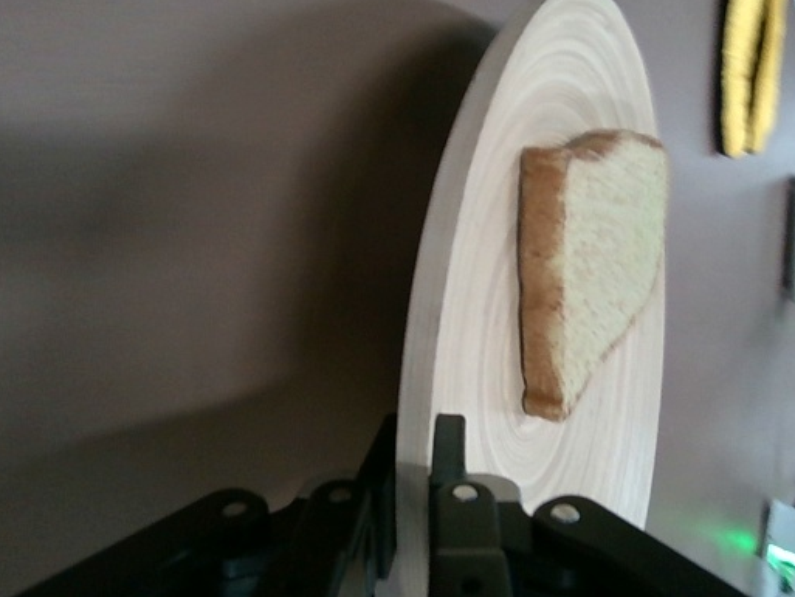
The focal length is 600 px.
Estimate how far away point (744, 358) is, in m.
0.816
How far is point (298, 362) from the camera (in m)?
0.191
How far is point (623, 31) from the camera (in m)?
0.262
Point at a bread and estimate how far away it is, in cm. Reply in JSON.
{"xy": [598, 256], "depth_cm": 24.9}
